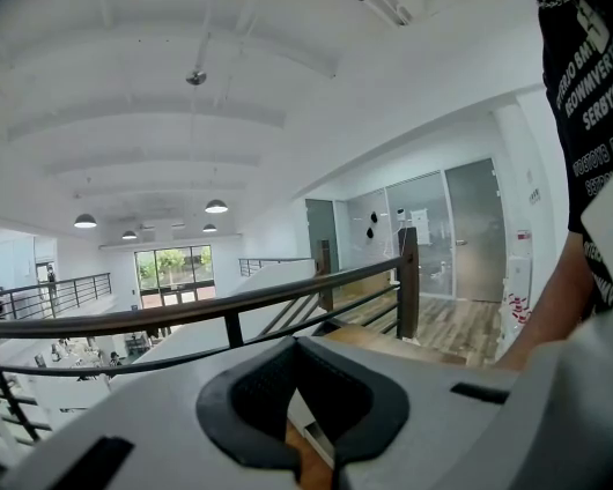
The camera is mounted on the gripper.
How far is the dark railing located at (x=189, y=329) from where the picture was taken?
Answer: 1.71 meters
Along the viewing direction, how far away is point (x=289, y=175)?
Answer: 3.40 meters
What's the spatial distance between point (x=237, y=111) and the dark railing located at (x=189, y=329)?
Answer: 3.81 meters
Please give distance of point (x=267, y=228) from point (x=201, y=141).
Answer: 2.90 meters
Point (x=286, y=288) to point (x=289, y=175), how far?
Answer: 3.06 meters
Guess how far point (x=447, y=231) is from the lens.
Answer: 2.96 meters
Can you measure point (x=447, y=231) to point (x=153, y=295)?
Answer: 9.00 meters
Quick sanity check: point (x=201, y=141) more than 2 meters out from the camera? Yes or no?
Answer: yes
